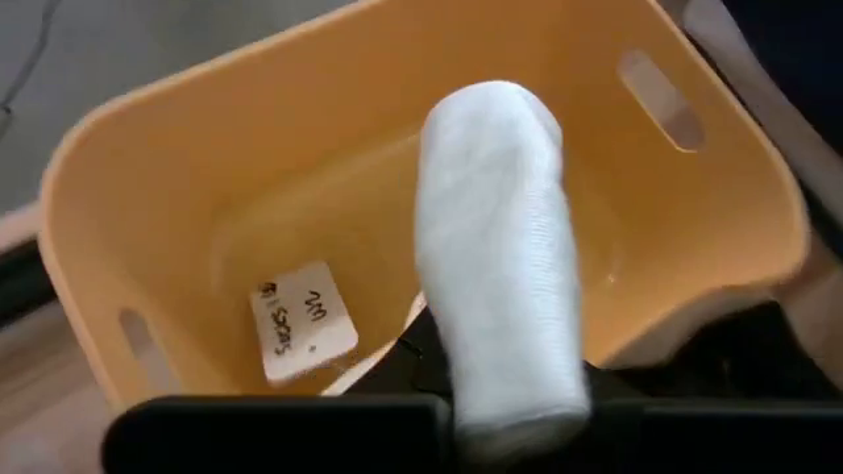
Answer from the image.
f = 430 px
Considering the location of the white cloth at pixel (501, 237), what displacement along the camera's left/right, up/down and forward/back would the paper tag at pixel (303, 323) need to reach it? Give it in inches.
right: 2.6, then up: 1.4, then back: 4.2
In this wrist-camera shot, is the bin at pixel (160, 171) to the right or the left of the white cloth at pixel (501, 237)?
left
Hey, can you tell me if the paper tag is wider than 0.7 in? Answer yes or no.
yes
